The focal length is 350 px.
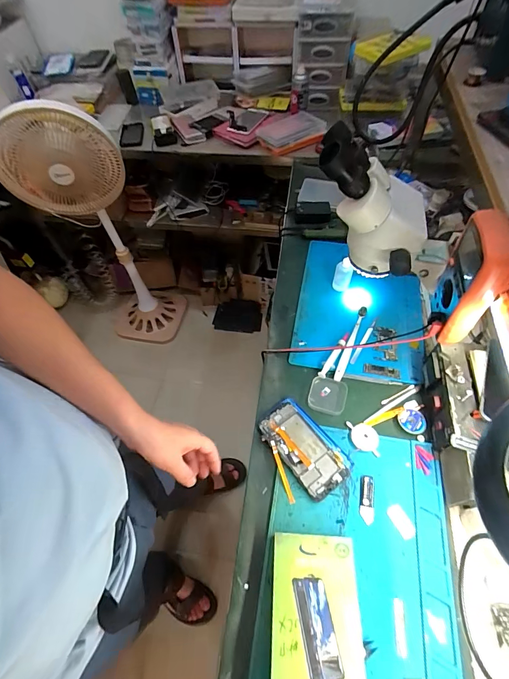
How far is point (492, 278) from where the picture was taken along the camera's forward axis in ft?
1.275

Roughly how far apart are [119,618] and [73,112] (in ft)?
3.395

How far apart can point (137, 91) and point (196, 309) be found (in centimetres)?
87.1

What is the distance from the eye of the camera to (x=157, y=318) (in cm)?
159.6

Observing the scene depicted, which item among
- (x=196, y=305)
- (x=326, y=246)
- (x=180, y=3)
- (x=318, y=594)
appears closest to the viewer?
(x=318, y=594)

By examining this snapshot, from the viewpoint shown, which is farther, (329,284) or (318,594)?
(329,284)

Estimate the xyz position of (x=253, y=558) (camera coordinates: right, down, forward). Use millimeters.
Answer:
(-2, 308, 485)

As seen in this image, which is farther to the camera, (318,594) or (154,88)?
(154,88)

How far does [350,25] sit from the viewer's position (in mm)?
888

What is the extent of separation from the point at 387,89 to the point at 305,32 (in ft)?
0.866

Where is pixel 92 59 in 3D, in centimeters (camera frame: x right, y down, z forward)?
(-54.0, -93.6, 115.6)

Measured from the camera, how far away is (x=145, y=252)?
1.687m

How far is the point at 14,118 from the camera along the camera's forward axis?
76.6cm

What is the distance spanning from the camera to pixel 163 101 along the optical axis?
1.086m

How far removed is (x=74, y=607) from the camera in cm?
28.6

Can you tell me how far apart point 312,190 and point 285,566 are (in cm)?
85.4

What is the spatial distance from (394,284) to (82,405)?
2.064 feet

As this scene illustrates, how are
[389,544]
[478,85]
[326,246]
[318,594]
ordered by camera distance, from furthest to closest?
1. [326,246]
2. [478,85]
3. [389,544]
4. [318,594]

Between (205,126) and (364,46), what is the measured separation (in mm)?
457

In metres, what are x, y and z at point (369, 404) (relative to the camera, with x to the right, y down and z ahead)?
(0.200, 0.114, 0.602)

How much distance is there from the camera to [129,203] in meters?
1.252

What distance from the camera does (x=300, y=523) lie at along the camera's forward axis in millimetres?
506
